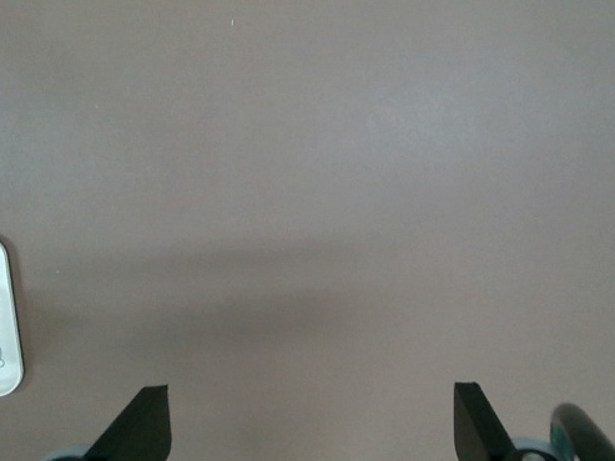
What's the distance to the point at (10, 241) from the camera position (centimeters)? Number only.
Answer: 66.5
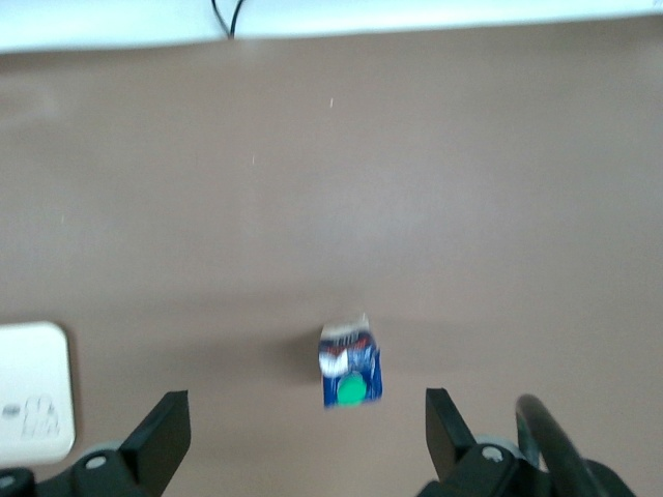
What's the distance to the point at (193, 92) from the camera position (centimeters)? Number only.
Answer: 64.4
